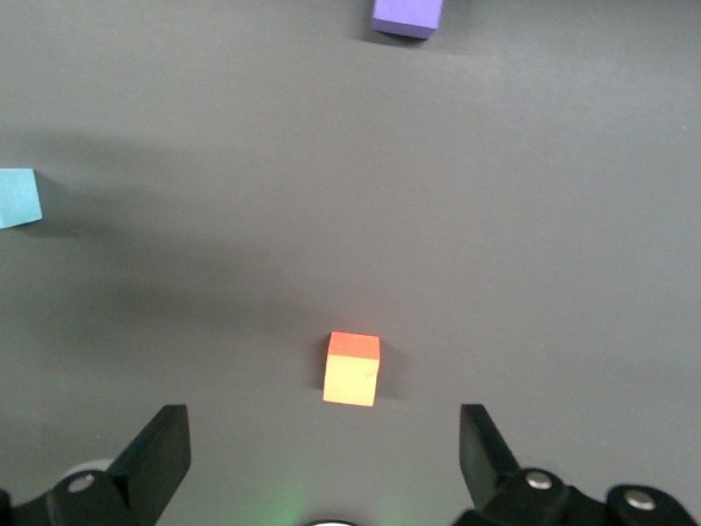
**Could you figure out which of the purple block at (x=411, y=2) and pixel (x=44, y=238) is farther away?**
Pixel (x=44, y=238), it's more distant.

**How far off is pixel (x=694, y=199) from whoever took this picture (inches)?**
Somewhere near 20.6 in.

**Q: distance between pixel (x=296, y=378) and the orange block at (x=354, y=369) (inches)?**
I get 4.1 in.

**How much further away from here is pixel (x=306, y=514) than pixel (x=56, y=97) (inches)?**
5.8 in more distance.

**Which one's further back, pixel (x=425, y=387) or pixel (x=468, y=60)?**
pixel (x=425, y=387)

